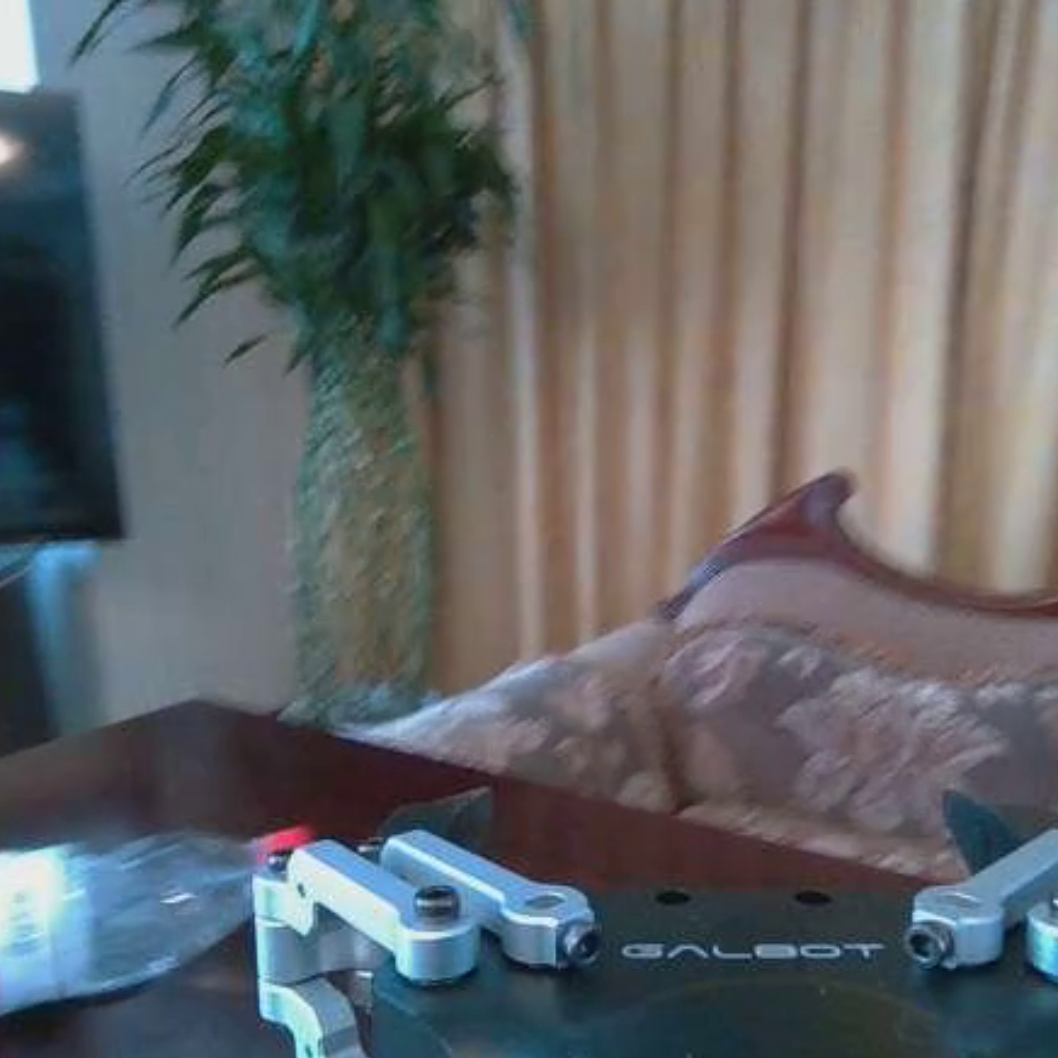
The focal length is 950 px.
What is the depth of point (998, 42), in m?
1.911
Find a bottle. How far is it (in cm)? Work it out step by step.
Location: (54, 918)
Edges: (98, 851), (116, 988)
Span in the image = √((116 - 98)² + (988 - 851)²) = 138 px
True span ≈ 5.3 cm
Depth = focal length · true span / span in the image = 950 · 5.3 / 138 = 36.5 cm
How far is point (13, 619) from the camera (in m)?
2.214
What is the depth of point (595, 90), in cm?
232.9
